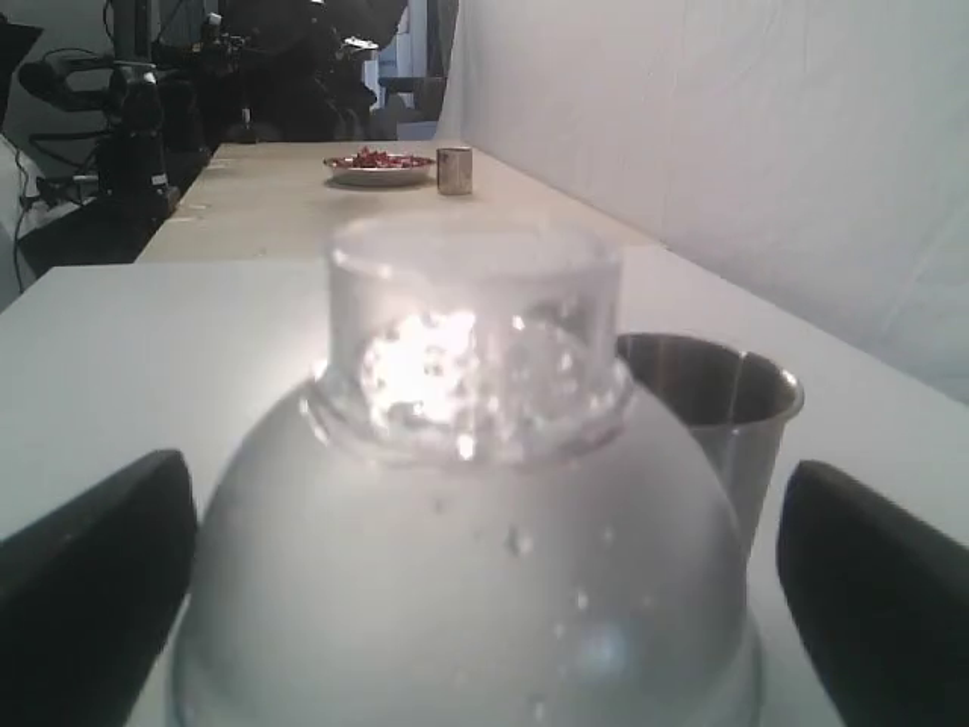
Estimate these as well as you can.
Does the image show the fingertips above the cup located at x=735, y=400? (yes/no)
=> no
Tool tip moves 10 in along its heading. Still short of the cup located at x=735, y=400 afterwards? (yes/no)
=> no
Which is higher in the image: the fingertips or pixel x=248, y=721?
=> the fingertips
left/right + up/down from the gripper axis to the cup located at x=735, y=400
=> 4.1 in to the right; 2.4 in down
